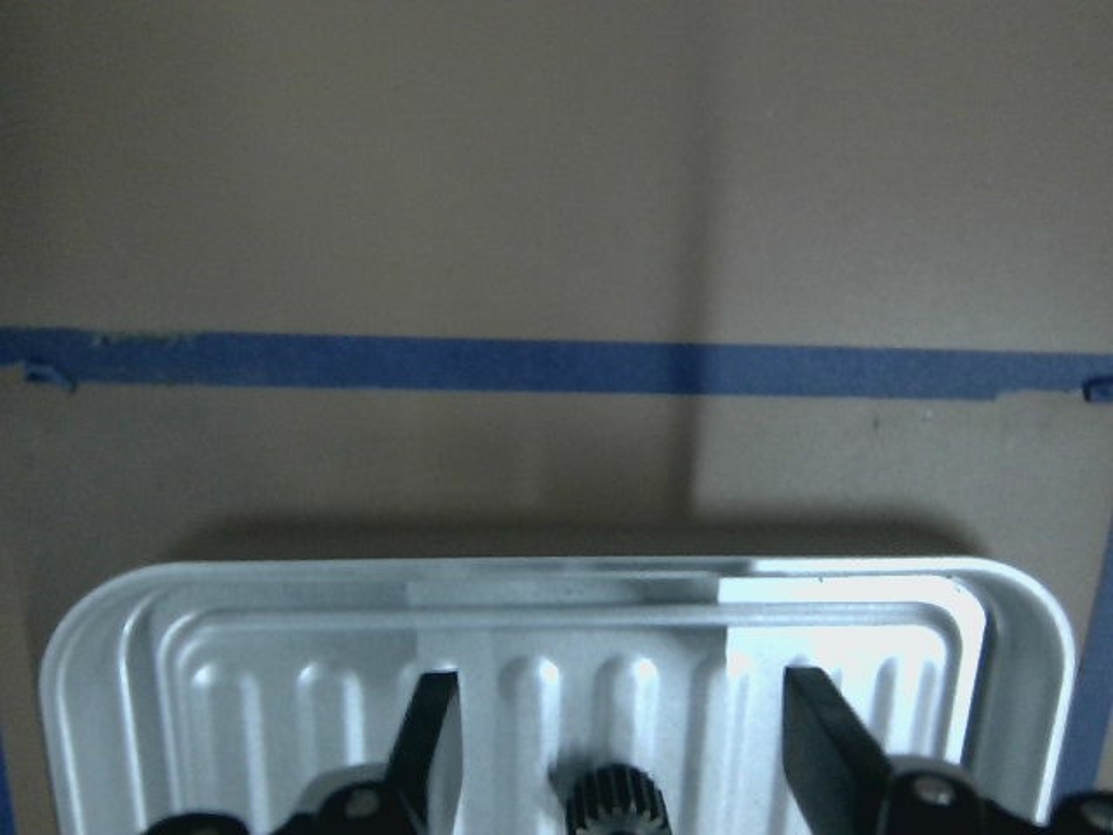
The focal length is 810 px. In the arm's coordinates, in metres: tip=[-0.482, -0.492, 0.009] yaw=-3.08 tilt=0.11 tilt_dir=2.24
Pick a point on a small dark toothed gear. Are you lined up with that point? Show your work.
Small dark toothed gear: pixel (616, 799)
Going straight down, the gripper lands at: (614, 688)
Error right in the image: about 0.000 m
Error up in the image: about -0.022 m
Image right, in the arm's axes = (cos(yaw), sin(yaw)) = (cos(-3.08), sin(-3.08)) = (-0.998, -0.062)
Image up, in the arm's axes = (-sin(yaw), cos(yaw)) = (0.062, -0.998)
Move = error right * image right + error up * image up = 0.000 * (-0.998, -0.062) + (-0.022) * (0.062, -0.998) = (-0.001, 0.022) m
New position = tip + move = (-0.482, -0.492) + (-0.001, 0.022) = (-0.483, -0.470) m
Length of the move = sqrt((-0.001)^2 + 0.022^2) = 0.022 m
Lined up (within 0.02 m)? 0.022 >= 0.02, so no
